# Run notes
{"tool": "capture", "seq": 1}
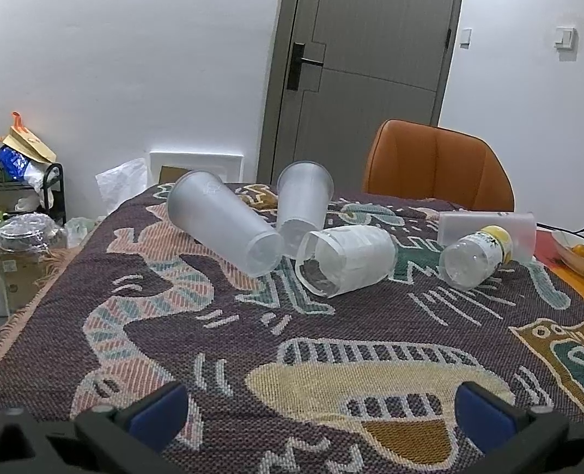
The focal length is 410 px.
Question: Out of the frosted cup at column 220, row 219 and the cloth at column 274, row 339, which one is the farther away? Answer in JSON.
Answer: {"answer": "frosted cup"}

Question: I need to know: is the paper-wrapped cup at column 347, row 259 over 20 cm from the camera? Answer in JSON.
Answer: {"answer": true}

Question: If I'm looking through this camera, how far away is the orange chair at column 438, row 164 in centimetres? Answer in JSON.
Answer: {"answer_cm": 111}

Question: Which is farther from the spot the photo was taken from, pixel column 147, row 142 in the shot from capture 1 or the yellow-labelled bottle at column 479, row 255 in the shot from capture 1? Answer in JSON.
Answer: {"answer": "pixel column 147, row 142 in the shot from capture 1"}

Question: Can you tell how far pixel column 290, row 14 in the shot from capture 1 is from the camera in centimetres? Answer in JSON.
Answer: {"answer_cm": 173}

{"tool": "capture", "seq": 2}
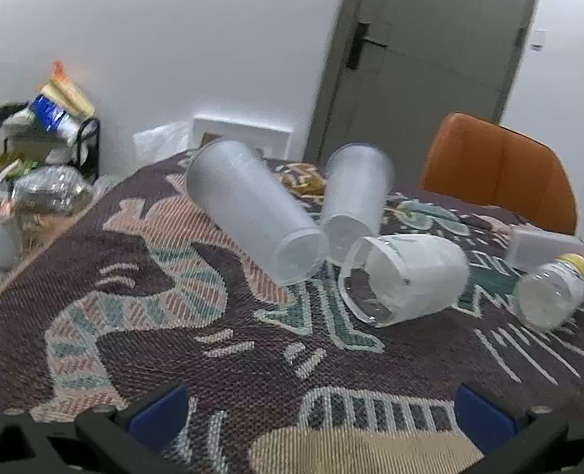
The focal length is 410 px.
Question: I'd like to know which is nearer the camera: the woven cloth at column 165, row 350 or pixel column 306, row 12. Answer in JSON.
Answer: {"answer": "woven cloth at column 165, row 350"}

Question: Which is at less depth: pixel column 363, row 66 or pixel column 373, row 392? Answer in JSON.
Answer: {"answer": "pixel column 373, row 392"}

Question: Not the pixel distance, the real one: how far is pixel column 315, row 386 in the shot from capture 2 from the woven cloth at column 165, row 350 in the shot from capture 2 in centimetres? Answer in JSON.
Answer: {"answer_cm": 10}

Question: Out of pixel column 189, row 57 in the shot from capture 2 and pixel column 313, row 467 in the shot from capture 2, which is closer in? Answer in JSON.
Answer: {"answer": "pixel column 313, row 467 in the shot from capture 2"}

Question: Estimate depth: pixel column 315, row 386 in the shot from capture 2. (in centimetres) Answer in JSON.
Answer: {"answer_cm": 24}

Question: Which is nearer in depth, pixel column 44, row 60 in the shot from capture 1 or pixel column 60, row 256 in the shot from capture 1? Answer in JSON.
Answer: {"answer": "pixel column 60, row 256 in the shot from capture 1"}

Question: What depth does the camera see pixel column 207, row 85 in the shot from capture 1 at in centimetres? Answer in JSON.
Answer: {"answer_cm": 181}

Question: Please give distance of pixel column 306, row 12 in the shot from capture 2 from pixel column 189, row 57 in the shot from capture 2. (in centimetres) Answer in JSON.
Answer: {"answer_cm": 56}

